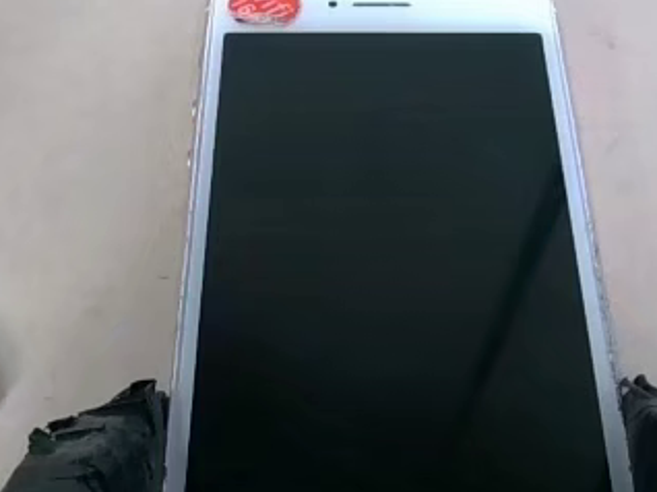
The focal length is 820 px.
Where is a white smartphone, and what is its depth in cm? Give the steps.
Location: (393, 325)
Edges: (174, 364), (612, 364)
Apparent size = 612 - 174 = 438 px
Actual size ~ 5.4 cm
Depth = focal length * actual size / apparent size = 820 * 5.4 / 438 = 10.1 cm
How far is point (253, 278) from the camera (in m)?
0.108
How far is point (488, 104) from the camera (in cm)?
12.0
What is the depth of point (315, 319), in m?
0.104
